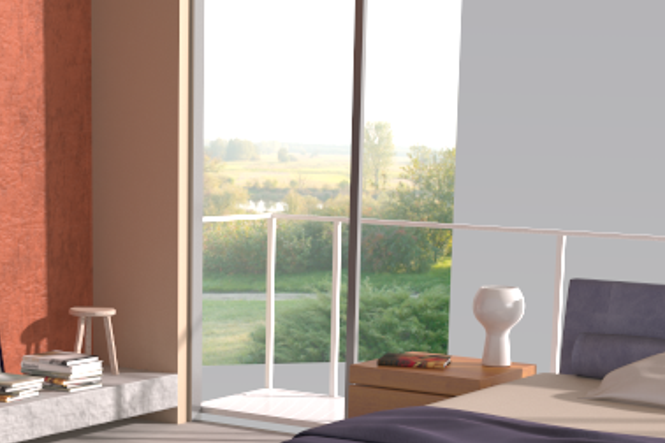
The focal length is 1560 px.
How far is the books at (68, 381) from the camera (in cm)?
776.0
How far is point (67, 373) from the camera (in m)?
7.754
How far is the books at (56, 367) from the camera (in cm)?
776.1
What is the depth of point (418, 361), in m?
6.784
